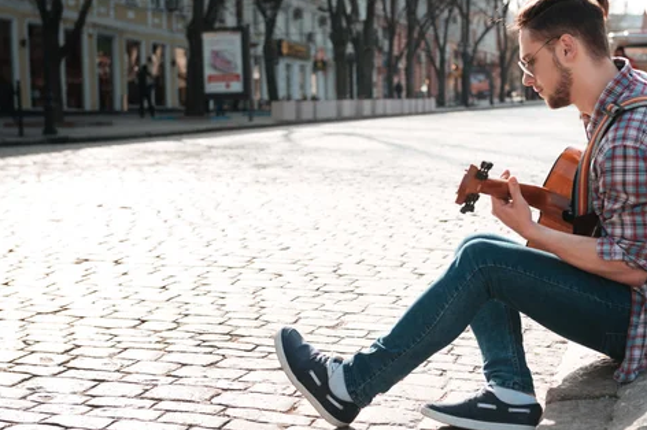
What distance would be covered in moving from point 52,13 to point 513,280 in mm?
23885

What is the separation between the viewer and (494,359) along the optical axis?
3669 millimetres

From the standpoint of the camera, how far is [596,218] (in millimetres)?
3371

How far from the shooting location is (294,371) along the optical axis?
3.76 m

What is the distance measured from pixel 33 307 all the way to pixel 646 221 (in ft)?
11.7

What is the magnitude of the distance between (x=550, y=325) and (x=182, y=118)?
32.1 m

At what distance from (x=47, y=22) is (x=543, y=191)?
77.8 feet

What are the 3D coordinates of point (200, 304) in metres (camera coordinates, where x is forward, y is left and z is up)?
(5.86, 0.63, -0.46)

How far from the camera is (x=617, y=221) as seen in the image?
3.20 metres

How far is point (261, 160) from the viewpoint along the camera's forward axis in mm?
16127

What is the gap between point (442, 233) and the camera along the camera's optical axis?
837 cm

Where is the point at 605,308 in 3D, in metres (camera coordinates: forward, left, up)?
(3.37, -0.84, -0.28)

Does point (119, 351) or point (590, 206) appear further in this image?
point (119, 351)

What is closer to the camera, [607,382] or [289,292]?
[607,382]

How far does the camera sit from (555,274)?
339 centimetres

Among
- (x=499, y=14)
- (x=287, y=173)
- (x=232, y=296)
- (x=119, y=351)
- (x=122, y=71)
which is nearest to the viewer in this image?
(x=119, y=351)

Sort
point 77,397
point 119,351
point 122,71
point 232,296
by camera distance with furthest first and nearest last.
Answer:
point 122,71 > point 232,296 > point 119,351 > point 77,397

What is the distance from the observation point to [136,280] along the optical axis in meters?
6.57

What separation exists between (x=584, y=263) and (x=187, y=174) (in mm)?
10797

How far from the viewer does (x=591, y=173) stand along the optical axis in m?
3.31

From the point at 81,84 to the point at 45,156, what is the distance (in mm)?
21563

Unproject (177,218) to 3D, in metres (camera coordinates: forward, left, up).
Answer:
(9.39, 1.21, -0.03)

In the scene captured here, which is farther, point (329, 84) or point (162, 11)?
point (329, 84)
